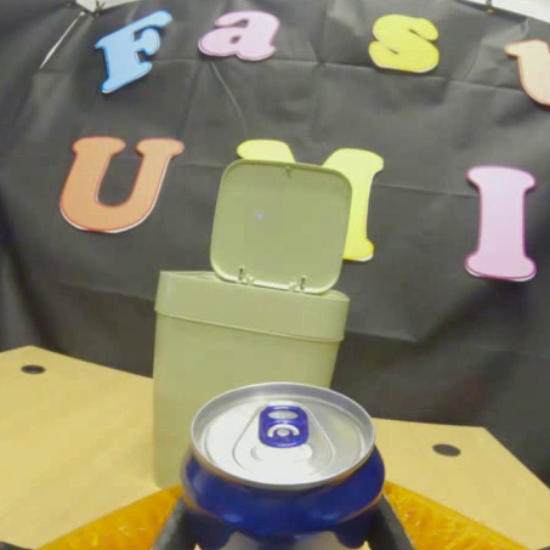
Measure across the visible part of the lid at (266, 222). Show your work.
Physical size: about 19.7 cm
Edges: (214, 216), (346, 233)
Apparent size = sqrt((346 - 214)^2 + (233 - 216)^2) = 133 px
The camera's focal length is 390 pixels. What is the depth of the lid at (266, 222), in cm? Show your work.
Depth = focal length * physical size / apparent size = 390 * 19.7 / 133 = 57.8 cm
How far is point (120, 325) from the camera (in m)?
0.886
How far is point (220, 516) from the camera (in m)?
0.091
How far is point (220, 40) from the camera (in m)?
0.864
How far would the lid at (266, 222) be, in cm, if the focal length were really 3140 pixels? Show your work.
Depth = focal length * physical size / apparent size = 3140 * 19.7 / 133 = 465.1 cm
